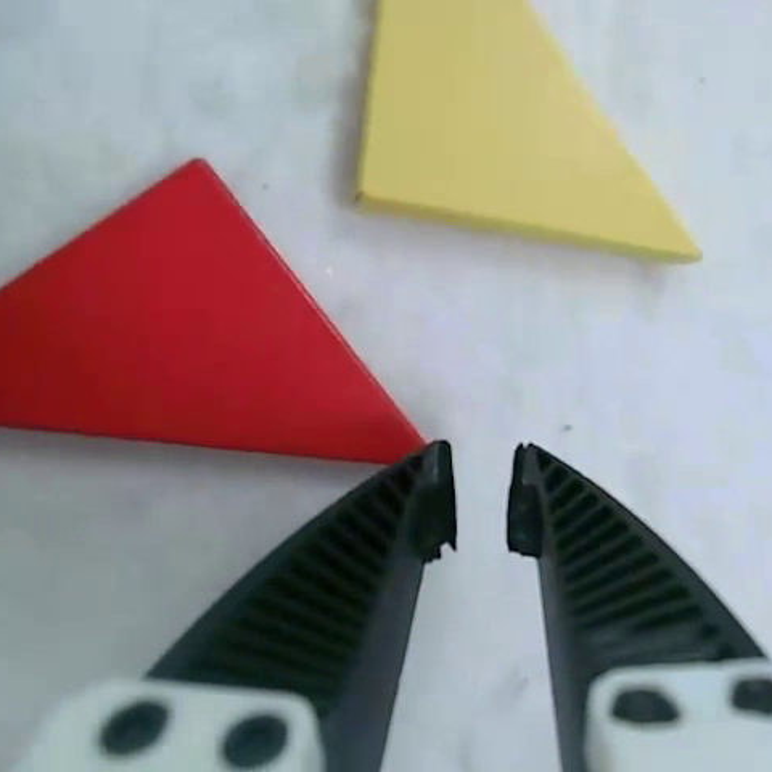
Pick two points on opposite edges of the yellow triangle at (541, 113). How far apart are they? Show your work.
True size ≈ 3.7 cm
Edge pixels: (521, 232), (554, 42)
Size in pixels = sqrt((554 - 521)^2 + (232 - 42)^2) = 193 px
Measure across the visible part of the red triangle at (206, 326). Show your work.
True size ≈ 4.6 cm
Edge pixels: (195, 445), (221, 182)
Size in pixels = sqrt((221 - 195)^2 + (445 - 182)^2) = 264 px
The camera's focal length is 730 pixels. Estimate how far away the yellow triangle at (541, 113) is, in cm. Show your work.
Distance = focal length * true size / size in pixels = 730 * 3.7 / 193 = 14.0 cm
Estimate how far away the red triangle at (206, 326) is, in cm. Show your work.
Distance = focal length * true size / size in pixels = 730 * 4.6 / 264 = 12.7 cm
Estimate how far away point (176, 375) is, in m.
0.125
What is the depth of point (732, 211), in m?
0.161
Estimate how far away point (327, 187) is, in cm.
14.1
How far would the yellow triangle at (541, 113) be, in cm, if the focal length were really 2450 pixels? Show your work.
Distance = focal length * true size / size in pixels = 2450 * 3.7 / 193 = 47.0 cm
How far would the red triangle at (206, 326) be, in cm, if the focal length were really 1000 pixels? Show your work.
Distance = focal length * true size / size in pixels = 1000 * 4.6 / 264 = 17.4 cm
